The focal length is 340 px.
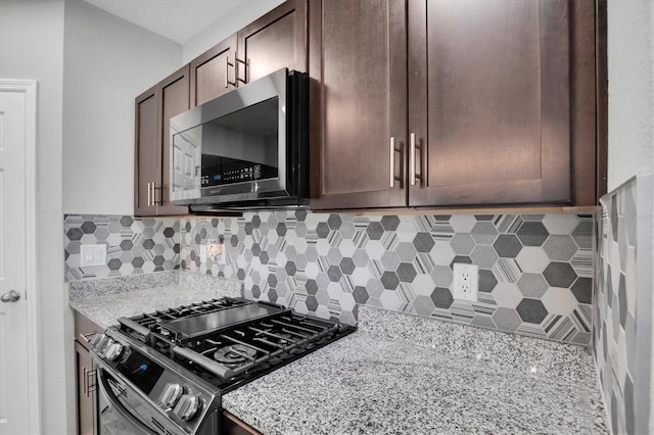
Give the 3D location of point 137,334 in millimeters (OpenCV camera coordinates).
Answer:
(-768, 474, 1370)

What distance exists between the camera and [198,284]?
2209 mm

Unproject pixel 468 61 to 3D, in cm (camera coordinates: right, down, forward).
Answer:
(35, -38, 83)

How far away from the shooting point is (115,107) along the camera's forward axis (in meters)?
2.15

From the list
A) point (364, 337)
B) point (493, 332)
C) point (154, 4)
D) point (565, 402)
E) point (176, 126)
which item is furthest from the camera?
point (154, 4)

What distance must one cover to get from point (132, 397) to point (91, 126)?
5.40ft

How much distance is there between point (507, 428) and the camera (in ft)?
2.35

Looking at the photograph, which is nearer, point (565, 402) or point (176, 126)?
point (565, 402)

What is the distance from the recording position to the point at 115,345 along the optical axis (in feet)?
4.36

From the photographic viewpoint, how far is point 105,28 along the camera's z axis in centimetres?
210

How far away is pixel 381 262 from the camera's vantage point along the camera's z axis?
135 cm

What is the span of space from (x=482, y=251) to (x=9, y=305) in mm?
2381

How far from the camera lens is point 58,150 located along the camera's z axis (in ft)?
6.28

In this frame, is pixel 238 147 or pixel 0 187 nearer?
pixel 238 147

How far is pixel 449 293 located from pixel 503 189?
53 centimetres

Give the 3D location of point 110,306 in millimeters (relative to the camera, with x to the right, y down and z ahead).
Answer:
(-1174, 486, 1836)

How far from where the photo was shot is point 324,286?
1.54 meters

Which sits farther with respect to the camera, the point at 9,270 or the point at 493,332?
the point at 9,270

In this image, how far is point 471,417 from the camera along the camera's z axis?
2.50 feet

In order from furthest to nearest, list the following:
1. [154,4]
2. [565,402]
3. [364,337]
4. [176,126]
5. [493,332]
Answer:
[154,4] > [176,126] > [364,337] > [493,332] > [565,402]

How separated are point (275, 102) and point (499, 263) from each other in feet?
3.00

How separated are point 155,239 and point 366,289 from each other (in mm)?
1665

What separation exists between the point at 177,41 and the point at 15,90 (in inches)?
40.5
